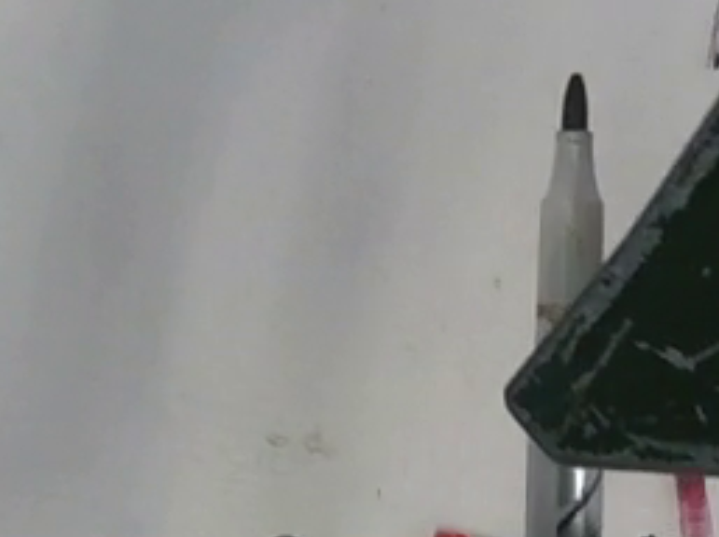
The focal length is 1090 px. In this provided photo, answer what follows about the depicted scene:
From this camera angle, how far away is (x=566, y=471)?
139 mm

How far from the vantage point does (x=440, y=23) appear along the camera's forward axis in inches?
12.98

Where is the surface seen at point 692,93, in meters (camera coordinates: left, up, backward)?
(-0.123, 0.064, -0.402)

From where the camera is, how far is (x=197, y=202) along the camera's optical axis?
0.929 ft

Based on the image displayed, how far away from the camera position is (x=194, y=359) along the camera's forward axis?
284 millimetres

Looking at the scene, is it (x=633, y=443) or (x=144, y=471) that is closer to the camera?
(x=633, y=443)

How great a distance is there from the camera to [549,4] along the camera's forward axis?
356mm

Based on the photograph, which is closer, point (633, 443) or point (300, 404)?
point (633, 443)

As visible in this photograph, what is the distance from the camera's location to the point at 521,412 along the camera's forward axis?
0.440ft

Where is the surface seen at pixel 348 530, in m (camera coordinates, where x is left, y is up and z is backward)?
(0.003, -0.076, -0.313)

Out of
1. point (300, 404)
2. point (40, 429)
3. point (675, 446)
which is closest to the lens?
point (675, 446)

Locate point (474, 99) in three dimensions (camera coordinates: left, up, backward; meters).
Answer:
(-0.036, 0.050, -0.338)

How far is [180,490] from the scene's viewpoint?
28.1 centimetres

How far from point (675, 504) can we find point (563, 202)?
11.59 inches

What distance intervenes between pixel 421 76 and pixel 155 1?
8.3cm

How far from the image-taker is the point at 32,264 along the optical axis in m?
0.259

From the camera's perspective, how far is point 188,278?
282 mm

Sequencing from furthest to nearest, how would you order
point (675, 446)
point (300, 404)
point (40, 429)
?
1. point (300, 404)
2. point (40, 429)
3. point (675, 446)

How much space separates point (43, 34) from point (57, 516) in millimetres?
110

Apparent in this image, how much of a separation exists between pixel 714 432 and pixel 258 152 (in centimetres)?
19.5

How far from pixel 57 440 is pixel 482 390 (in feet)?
0.450

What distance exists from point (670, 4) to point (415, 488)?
0.645ft
